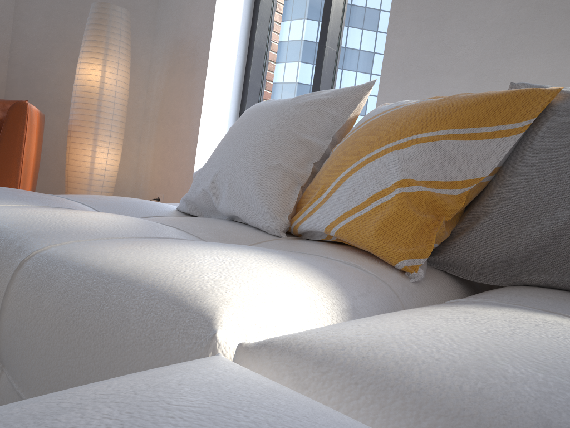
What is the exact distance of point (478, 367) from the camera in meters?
0.37

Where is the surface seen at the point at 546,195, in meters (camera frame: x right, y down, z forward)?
(0.45, -0.03, 0.86)

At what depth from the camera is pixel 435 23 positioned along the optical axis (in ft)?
7.39

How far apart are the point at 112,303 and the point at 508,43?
203 cm

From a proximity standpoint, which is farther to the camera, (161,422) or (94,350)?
(94,350)

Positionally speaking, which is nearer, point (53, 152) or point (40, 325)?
point (40, 325)

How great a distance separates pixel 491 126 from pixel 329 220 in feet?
1.21

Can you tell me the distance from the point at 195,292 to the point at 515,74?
194 cm

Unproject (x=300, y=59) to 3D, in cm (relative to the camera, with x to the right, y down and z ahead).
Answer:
(10, -105, 334)

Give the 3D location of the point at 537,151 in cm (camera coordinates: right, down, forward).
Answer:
(47, -11, 91)

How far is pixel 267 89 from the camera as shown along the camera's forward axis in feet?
11.5

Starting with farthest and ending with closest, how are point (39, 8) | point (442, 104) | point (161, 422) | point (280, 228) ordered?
1. point (39, 8)
2. point (280, 228)
3. point (442, 104)
4. point (161, 422)

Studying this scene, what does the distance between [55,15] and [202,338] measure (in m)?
3.81

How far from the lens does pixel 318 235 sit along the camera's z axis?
3.67 feet

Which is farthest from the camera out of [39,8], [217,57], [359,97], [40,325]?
[39,8]

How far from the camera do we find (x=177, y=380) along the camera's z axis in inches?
10.5

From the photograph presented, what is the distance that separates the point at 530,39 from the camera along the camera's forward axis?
6.53ft

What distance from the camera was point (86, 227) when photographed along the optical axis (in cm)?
85

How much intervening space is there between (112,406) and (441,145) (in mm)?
862

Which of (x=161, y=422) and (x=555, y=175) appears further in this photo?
(x=555, y=175)

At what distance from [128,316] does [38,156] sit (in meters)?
2.83

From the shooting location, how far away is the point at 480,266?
0.91 metres

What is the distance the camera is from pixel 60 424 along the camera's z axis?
204mm
